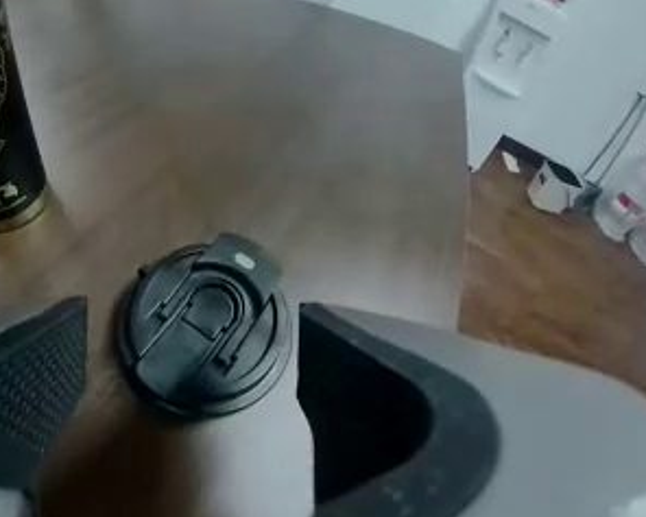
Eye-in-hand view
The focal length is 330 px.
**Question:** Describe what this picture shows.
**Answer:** A black plastic lid lies on a brownish table between dark gripper fingers, with part of a dark cylindrical container at the left and a wooden floor with a few items near a white wall in the background.

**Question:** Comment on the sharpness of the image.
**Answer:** The image is somewhat soft and blurry, with little fine detail.

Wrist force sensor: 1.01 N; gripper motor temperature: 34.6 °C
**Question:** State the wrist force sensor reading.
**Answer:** 1.01 N

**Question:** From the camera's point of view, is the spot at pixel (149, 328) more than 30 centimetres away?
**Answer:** no

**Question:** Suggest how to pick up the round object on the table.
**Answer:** Grip the lid gently by opposite sides of its outer rim.

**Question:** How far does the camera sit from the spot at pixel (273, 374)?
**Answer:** 17.1 centimetres

